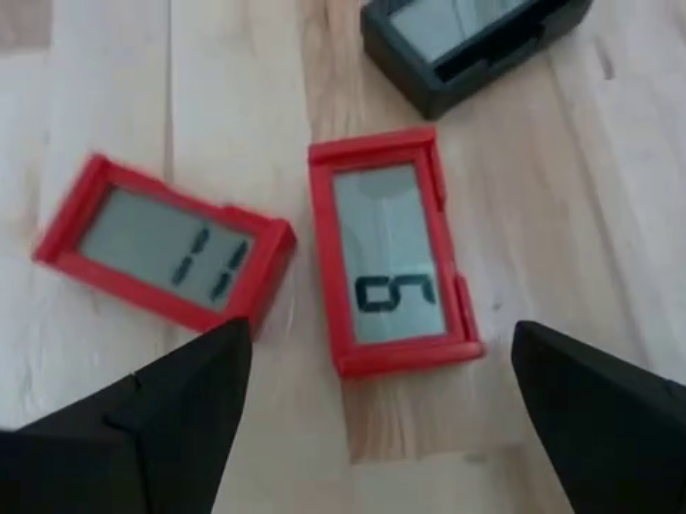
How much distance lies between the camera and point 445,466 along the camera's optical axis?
113 millimetres

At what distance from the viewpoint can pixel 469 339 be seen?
4.29 inches

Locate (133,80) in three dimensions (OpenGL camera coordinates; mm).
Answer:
(-70, 59, -154)

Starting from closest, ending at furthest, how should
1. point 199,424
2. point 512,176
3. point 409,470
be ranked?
point 199,424, point 409,470, point 512,176

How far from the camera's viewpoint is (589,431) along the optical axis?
79 mm

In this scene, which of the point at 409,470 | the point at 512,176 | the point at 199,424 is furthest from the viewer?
the point at 512,176

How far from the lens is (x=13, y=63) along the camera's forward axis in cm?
16.0

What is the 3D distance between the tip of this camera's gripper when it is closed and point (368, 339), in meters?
0.005

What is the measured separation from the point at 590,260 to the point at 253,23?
13.0cm

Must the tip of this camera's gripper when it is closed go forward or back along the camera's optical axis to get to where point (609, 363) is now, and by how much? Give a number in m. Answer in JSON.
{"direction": "back", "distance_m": 0.028}

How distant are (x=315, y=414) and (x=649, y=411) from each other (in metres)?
0.076

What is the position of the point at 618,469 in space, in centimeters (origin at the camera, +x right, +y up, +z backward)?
(4.3, -3.3, -7.2)

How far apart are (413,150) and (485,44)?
42 millimetres

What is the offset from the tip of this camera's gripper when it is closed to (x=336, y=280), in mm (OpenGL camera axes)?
(-12, 13, -6)

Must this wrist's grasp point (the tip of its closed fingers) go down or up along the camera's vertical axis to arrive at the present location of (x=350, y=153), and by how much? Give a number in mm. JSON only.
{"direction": "up", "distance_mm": 47}

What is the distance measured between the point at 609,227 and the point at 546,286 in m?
0.025

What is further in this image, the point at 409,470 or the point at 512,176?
the point at 512,176

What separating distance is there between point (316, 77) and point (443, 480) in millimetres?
122

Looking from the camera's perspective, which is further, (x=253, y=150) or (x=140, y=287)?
(x=253, y=150)

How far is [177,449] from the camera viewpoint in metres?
0.069

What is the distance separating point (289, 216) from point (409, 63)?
0.183 ft

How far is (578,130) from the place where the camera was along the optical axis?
13.7 cm

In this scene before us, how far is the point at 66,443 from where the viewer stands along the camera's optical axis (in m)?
0.046

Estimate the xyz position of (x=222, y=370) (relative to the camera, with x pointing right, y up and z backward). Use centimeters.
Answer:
(-2.3, -2.1, -8.6)

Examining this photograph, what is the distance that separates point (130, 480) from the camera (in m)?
0.057

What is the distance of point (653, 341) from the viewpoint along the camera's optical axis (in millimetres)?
118

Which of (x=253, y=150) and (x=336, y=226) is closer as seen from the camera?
(x=336, y=226)
